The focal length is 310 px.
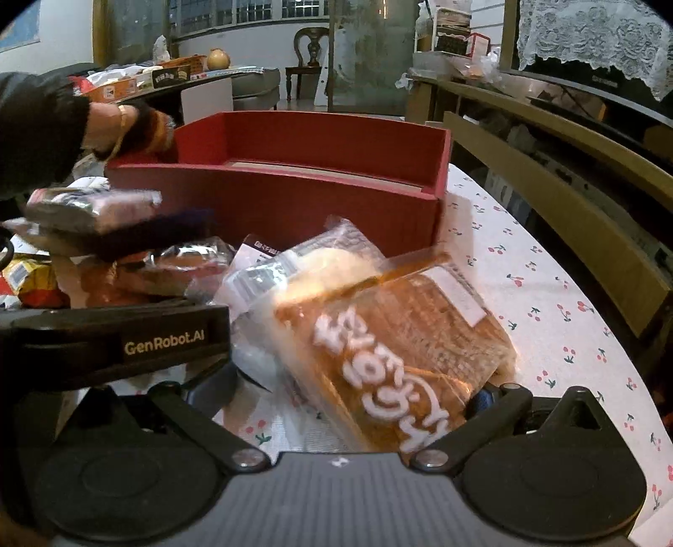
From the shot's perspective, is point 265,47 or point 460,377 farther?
point 265,47

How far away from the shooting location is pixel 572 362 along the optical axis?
152mm

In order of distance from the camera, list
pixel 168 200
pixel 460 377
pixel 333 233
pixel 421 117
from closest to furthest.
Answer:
pixel 460 377
pixel 333 233
pixel 168 200
pixel 421 117

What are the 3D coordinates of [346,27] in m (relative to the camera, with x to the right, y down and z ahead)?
(0.071, -2.202, 1.912)

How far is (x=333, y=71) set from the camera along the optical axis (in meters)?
2.196

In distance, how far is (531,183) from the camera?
0.350 metres

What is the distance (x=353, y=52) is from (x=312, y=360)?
9.236ft

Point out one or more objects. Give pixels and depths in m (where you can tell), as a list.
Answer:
- bun packet (294, 269): 0.130 m
- table (542, 294): 0.198 m
- box (277, 197): 0.177 m
- blurred wrapper (92, 210)
- bread bag (395, 336): 0.114 m

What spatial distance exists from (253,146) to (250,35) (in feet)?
12.108

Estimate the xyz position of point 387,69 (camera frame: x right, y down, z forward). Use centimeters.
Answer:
(40.9, -186.1, 211.5)

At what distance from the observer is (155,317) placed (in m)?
0.086

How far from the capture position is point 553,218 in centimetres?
30.9

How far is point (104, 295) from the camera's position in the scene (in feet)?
0.424

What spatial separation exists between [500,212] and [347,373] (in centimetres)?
27.6

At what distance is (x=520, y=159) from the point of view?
37.4cm

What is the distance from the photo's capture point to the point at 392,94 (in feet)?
7.350

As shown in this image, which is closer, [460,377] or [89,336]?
[89,336]

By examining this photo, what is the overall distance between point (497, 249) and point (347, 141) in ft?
0.649
